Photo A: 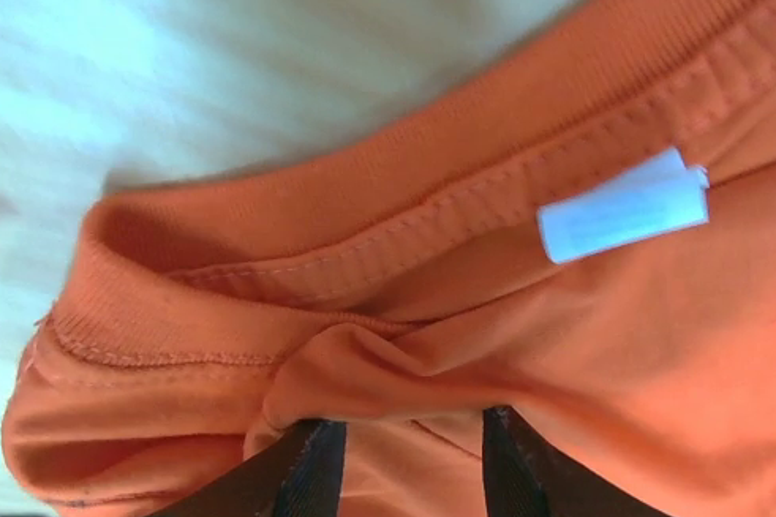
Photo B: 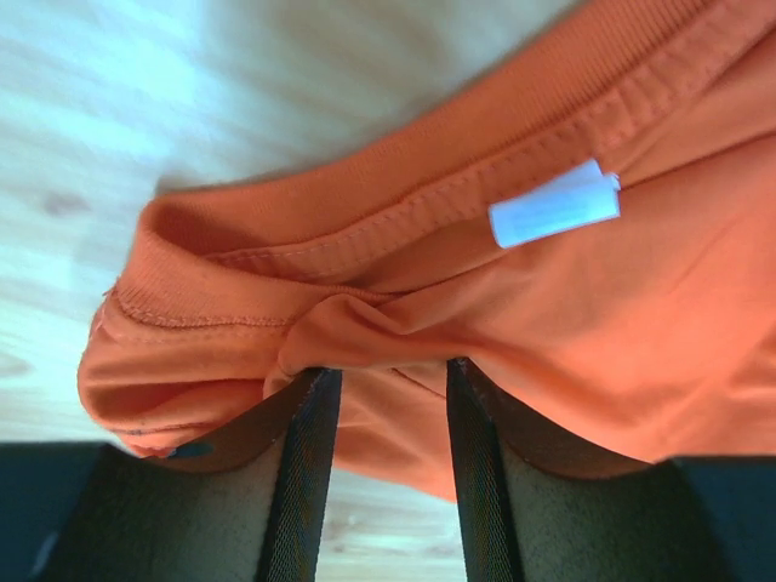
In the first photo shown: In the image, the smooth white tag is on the right.
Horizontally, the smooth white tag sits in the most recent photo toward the right.
